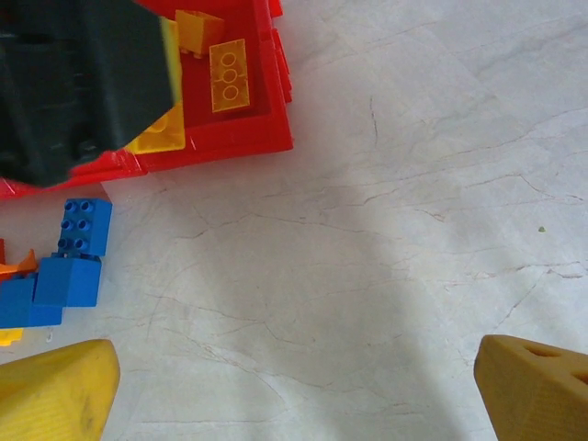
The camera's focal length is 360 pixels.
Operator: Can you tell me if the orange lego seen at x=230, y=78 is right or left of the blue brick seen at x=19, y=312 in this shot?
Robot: Right
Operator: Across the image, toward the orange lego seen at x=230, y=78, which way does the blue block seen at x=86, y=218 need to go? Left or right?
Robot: Right
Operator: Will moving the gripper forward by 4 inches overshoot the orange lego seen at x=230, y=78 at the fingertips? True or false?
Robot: False
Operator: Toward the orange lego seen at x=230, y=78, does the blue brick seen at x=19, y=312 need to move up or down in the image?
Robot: Up
